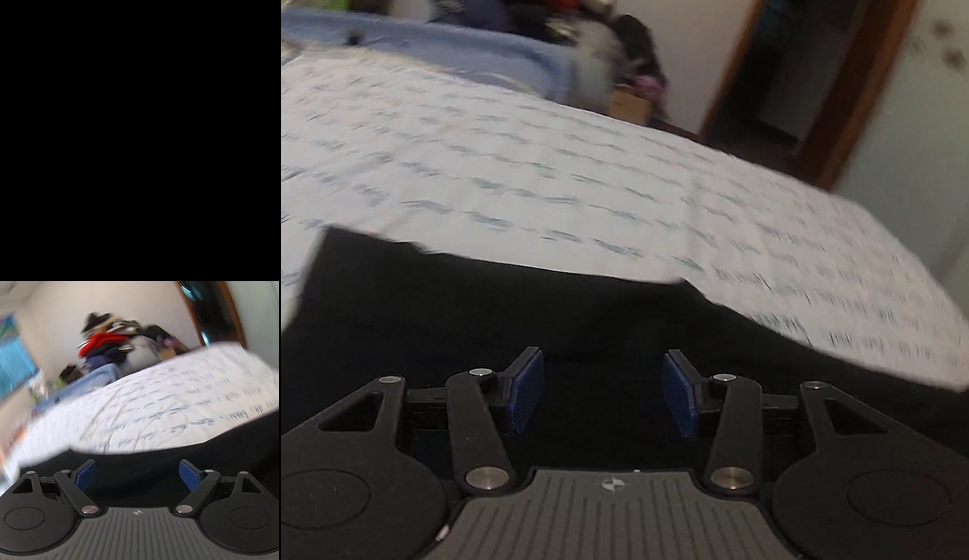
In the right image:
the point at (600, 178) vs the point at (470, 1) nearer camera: point at (600, 178)
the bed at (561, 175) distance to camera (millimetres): 471
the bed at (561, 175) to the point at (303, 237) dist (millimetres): 293
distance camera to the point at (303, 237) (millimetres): 259
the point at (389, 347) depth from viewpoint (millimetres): 215
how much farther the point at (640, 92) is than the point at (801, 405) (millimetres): 2025
